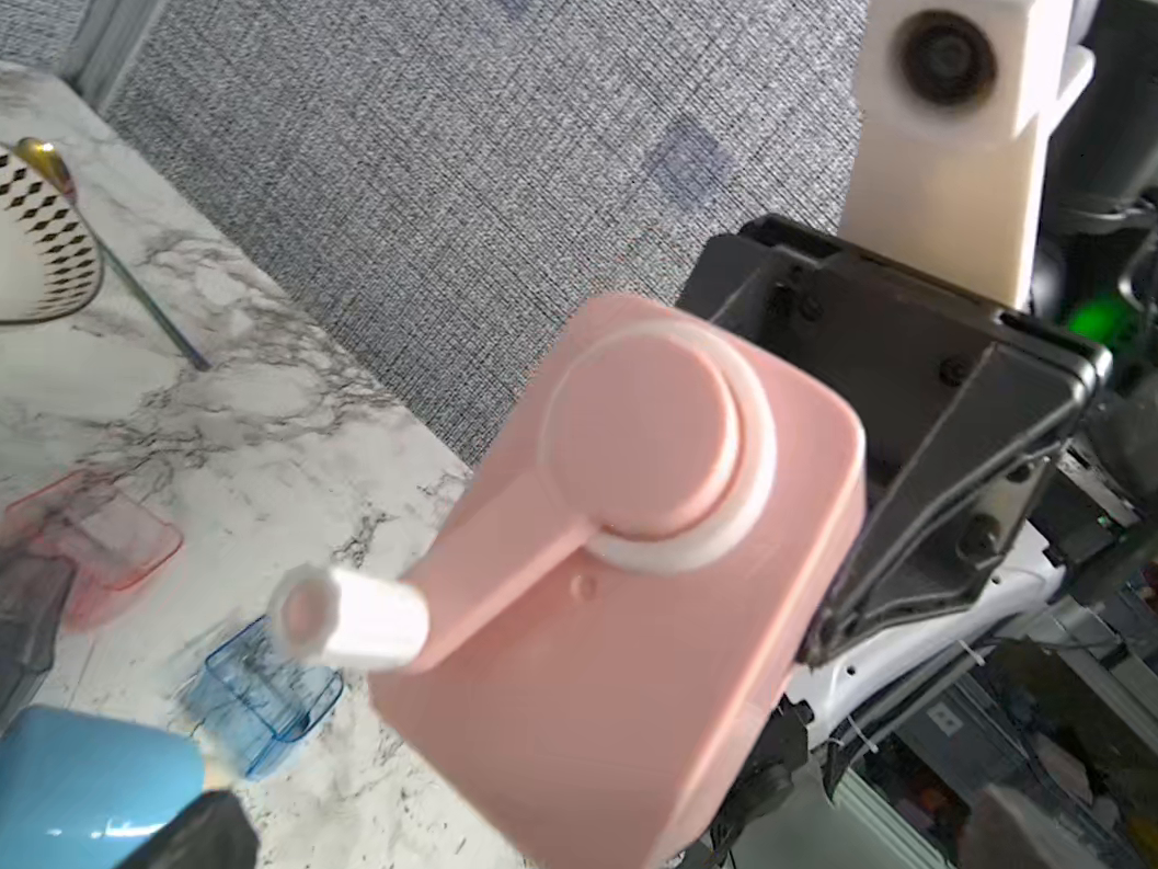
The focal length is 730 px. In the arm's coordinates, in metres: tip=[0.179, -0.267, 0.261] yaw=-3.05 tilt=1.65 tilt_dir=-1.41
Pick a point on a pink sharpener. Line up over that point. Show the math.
Pink sharpener: pixel (641, 581)
Spot straight below the gripper: (594, 823)
Gap right in the picture ≈ -0.011 m (measured parallel to the ground, though from here the point appears right of the landing spot)
Gap up in the picture ≈ 0.016 m
Picture right, in the arm's axes = (cos(yaw), sin(yaw)) = (cos(-3.05), sin(-3.05)) = (-0.996, -0.091)
Picture up, in the arm's axes = (-sin(yaw), cos(yaw)) = (0.091, -0.996)
Move = gap right · picture right + gap up · picture up = -0.011 · (-0.996, -0.091) + 0.016 · (0.091, -0.996) = (0.012, -0.015) m
Goal = tip + move = (0.179, -0.267) + (0.012, -0.015) = (0.191, -0.282) m
Length of the move = √(0.012² + (-0.015)²) = 0.019 m
Lined up before the move (within 0.02 m)? 0.019 < 0.02, so yes
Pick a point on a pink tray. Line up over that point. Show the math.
Pink tray: pixel (99, 534)
Spot straight below the gripper: (594, 823)
Gap right in the picture ≈ -0.119 m
Gap up in the picture ≈ 0.252 m
Picture right, in the arm's axes = (cos(yaw), sin(yaw)) = (cos(-3.05), sin(-3.05)) = (-0.996, -0.091)
Picture up, in the arm's axes = (-sin(yaw), cos(yaw)) = (0.091, -0.996)
Move = gap right · picture right + gap up · picture up = -0.119 · (-0.996, -0.091) + 0.252 · (0.091, -0.996) = (0.141, -0.240) m
Goal = tip + move = (0.179, -0.267) + (0.141, -0.240) = (0.320, -0.507) m
Length of the move = √(0.141² + (-0.240)²) = 0.278 m
Lined up before the move (within 0.02 m)? 0.278 ≥ 0.02, so no
